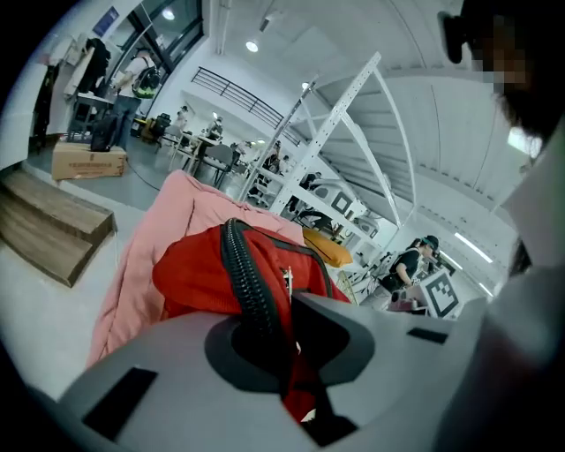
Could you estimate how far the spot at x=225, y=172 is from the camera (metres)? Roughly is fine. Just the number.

2.33

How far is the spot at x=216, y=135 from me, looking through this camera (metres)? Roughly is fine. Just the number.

2.87

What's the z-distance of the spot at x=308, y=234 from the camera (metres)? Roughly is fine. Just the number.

1.17

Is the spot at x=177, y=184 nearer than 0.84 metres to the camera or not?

yes

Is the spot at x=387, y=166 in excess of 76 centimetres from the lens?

yes

